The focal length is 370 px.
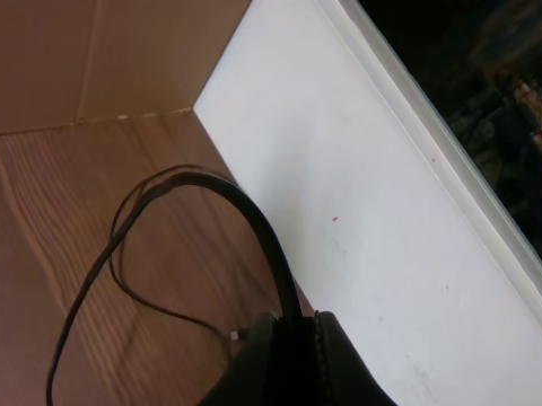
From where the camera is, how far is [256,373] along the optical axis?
64 mm

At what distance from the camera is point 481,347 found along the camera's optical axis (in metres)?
0.477

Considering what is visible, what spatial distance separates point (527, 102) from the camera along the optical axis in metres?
1.985

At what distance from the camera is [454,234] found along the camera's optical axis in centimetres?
46.0

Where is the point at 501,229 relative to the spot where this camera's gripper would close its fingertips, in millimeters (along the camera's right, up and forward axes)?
(279, 1, 335)

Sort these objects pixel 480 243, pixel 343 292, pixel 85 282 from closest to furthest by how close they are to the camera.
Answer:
1. pixel 480 243
2. pixel 85 282
3. pixel 343 292

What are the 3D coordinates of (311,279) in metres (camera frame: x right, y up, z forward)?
(0.074, -0.139, 0.668)

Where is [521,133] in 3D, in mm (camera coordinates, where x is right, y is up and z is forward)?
(1462, 407, 2027)

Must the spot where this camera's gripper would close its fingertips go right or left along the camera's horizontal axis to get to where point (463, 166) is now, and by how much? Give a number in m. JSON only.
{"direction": "right", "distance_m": 0.238}

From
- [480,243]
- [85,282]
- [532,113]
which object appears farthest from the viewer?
[532,113]

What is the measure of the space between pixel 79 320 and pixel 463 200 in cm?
51.9

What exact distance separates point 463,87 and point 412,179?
206.6 centimetres

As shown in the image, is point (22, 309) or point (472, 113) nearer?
point (22, 309)

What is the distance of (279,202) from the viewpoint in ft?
2.192

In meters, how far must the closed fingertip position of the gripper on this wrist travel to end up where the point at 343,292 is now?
0.554

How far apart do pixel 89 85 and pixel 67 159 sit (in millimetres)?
121

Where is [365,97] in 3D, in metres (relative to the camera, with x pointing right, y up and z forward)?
(0.129, 0.144, 0.493)

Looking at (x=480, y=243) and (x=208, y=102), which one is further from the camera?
(x=208, y=102)

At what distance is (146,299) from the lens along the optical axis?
1.808ft

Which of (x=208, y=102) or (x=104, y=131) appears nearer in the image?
(x=104, y=131)

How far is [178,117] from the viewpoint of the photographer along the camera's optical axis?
0.736m

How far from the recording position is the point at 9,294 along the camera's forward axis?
0.475 meters

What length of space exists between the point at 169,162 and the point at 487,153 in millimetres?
2138

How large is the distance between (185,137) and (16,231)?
321 mm

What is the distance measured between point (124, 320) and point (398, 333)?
0.408 meters

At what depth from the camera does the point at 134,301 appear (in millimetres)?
542

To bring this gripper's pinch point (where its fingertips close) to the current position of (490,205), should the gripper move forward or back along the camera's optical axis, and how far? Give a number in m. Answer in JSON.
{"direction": "forward", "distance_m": 0.343}
